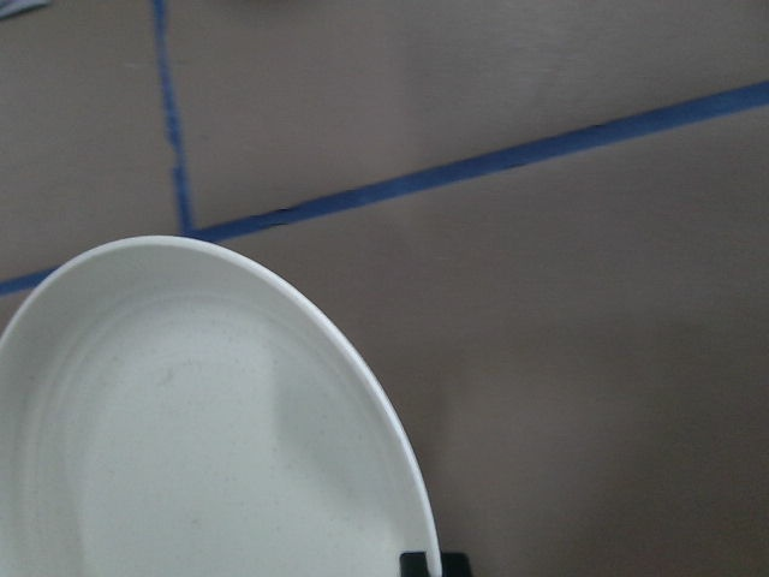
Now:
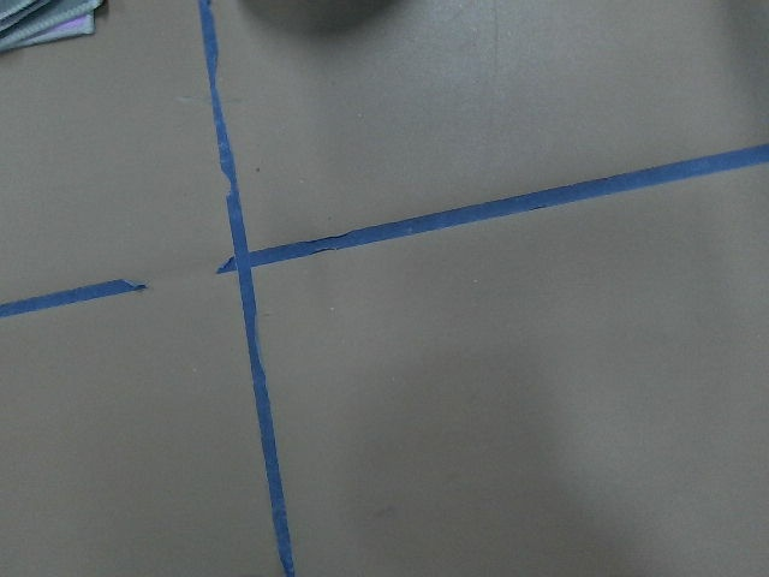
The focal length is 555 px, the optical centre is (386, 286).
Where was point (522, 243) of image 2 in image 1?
[496, 209]
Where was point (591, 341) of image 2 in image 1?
[582, 330]
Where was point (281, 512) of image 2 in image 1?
hidden
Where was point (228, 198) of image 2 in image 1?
[174, 170]
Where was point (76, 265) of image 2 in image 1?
[27, 248]
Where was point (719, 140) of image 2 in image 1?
[746, 68]
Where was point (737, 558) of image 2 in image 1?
out of view
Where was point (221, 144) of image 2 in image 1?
[168, 111]
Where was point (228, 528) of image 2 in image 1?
hidden
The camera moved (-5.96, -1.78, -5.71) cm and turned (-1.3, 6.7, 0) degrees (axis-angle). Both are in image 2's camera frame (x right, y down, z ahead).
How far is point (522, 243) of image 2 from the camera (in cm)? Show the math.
In image 1: (496, 209)
Lens distortion: small
Corrected for the turn = (496, 209) rotated by (1.3, -6.7, 0) degrees = (430, 197)
Shift in x = 430 − 522 = -92 px
Pixels from centre = 430 − 386 = 44 px
Depth = (focal length × move right − pixels from centre × move ahead) / shift = (555 × (-5.96) − 44 × (-5.71)) / (-92) = (-3307.8 − (-251.24)) / (-92) = -3056.56 / (-92) = 33.2 cm
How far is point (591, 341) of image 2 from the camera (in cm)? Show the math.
In image 1: (582, 330)
Lens distortion: small
Corrected for the turn = (582, 330) rotated by (1.3, -6.7, 0) degrees = (511, 316)
Shift in x = 511 − 591 = -80 px
Pixels from centre = 511 − 386 = 125 px
Depth = (focal length × move right − pixels from centre × move ahead) / shift = (555 × (-5.96) − 125 × (-5.71)) / (-80) = (-3307.8 − (-713.75)) / (-80) = -2594.05 / (-80) = 32.4 cm
